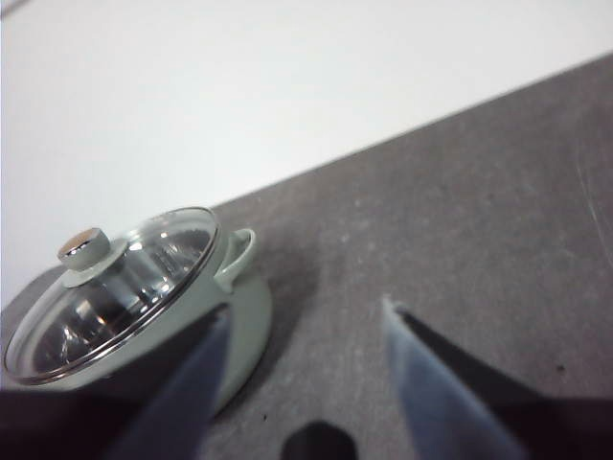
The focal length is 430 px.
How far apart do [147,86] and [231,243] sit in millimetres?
464

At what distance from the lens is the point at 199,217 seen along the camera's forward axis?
47.0cm

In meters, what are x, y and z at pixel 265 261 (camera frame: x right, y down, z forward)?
(-0.069, 0.047, 0.617)

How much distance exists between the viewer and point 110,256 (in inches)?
16.98

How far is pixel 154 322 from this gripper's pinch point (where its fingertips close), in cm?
26.3

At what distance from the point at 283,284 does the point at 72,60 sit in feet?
1.799

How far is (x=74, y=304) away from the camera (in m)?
0.440

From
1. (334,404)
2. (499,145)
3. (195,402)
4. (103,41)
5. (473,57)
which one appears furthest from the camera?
(103,41)

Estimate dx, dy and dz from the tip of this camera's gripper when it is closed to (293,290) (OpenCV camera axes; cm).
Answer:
(-2.5, 5.1, 39.8)

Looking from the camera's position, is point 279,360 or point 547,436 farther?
point 279,360

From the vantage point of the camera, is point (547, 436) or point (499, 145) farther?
point (499, 145)

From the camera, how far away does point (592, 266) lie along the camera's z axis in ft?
1.207

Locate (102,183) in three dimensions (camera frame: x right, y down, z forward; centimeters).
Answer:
(-42.6, -9.1, 87.2)

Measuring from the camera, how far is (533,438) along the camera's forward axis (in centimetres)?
6.4

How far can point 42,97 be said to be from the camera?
780mm

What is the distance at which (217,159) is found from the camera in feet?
2.682

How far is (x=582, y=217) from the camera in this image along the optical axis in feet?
1.369

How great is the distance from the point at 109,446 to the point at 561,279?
1.285ft

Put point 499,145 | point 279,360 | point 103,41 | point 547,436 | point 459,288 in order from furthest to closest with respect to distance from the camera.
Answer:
point 103,41 > point 499,145 > point 279,360 > point 459,288 > point 547,436

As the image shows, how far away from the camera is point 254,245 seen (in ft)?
1.333

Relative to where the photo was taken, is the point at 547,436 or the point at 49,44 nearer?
the point at 547,436

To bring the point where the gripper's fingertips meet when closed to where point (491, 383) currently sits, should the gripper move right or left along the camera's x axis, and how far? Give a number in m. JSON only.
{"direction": "right", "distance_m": 0.035}

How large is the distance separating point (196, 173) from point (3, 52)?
0.379m

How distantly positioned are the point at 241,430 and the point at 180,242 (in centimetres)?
21.1

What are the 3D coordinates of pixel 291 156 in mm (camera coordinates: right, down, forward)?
(-42, -133, 799)

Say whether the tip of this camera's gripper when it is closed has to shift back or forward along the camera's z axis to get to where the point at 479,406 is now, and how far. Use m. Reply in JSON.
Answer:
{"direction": "back", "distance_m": 0.055}

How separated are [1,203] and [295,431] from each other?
2.919 ft
